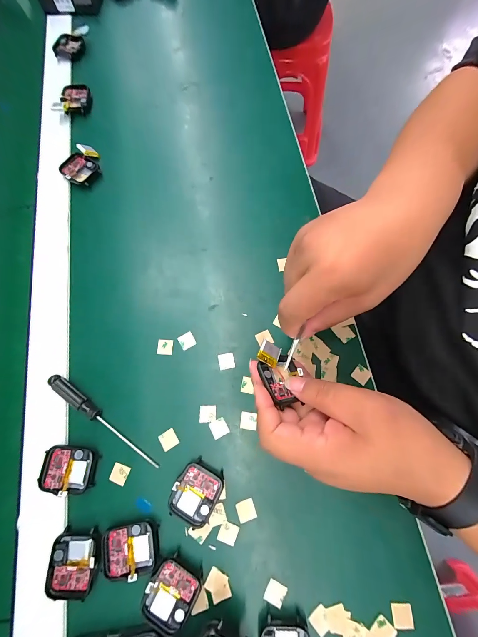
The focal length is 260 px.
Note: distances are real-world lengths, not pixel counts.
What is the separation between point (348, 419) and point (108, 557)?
0.224 m

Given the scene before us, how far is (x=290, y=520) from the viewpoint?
0.226 m

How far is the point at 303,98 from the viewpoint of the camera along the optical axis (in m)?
1.330

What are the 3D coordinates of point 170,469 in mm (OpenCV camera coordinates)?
(-62, 137, 237)

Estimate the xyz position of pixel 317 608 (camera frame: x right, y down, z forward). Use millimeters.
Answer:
(62, 230, 209)

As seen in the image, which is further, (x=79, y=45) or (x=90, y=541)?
(x=79, y=45)

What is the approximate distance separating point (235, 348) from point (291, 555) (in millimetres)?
181

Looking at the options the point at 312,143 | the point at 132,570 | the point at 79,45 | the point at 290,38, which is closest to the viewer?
the point at 132,570

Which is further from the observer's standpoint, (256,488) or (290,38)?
(290,38)

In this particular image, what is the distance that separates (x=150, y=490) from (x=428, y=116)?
43.7 centimetres

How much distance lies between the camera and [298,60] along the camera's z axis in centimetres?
90.8

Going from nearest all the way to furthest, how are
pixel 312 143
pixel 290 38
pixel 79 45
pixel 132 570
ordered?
pixel 132 570 < pixel 79 45 < pixel 290 38 < pixel 312 143

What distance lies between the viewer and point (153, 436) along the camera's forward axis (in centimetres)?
24.8

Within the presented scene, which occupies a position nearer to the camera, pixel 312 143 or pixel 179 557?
pixel 179 557

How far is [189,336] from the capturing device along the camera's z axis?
0.900ft

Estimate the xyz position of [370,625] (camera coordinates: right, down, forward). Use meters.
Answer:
(0.103, 0.239, 0.205)

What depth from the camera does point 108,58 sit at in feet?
1.353

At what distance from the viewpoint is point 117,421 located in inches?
9.85

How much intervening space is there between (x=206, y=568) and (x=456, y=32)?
2.868 metres

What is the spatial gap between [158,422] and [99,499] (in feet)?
0.257

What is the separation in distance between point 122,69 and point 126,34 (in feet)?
0.265

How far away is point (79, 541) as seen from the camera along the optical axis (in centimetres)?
22.0

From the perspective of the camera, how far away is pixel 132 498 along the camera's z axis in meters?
0.233
